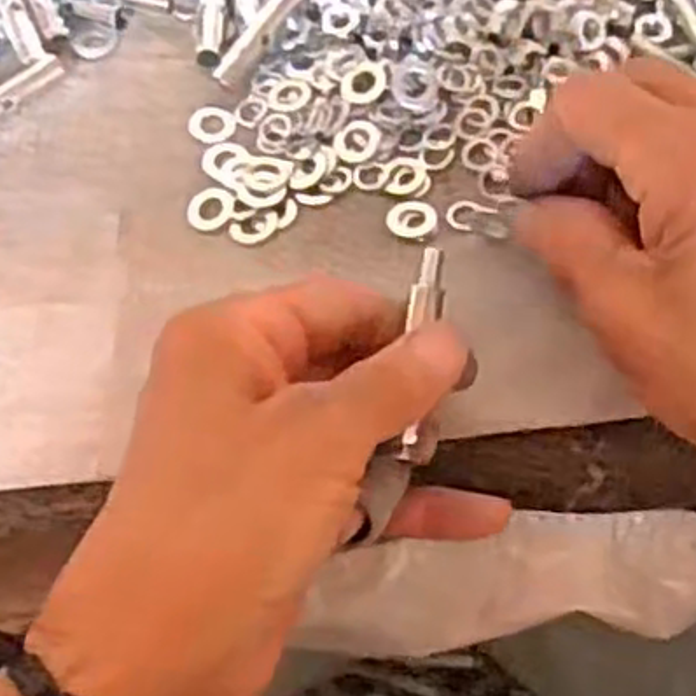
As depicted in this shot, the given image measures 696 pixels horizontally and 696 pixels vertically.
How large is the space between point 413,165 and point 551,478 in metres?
0.111

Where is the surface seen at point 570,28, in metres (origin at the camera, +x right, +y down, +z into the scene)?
(0.075, -0.107, 0.364)

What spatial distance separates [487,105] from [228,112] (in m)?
0.089

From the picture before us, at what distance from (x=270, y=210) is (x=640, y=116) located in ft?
0.428

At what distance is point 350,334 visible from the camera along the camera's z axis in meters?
0.289

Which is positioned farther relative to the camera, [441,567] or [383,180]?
[383,180]

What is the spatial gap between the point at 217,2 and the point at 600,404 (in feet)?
0.656

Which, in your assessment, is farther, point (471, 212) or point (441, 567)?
point (471, 212)

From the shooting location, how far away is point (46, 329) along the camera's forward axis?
0.336 meters

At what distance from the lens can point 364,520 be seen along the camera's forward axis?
27.2 centimetres

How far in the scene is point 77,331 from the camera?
0.335m

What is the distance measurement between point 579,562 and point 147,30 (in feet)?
0.790

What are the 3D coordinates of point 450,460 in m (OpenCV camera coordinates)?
(0.031, 0.033, 0.323)

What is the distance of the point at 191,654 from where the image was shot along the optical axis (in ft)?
0.743

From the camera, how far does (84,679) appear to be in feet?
0.722

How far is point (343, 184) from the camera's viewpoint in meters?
0.356

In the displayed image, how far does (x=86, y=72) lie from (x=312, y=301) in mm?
159

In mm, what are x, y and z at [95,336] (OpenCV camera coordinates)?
(-76, -3, 334)

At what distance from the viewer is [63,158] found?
372 mm

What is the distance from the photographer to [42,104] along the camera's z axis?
1.257ft
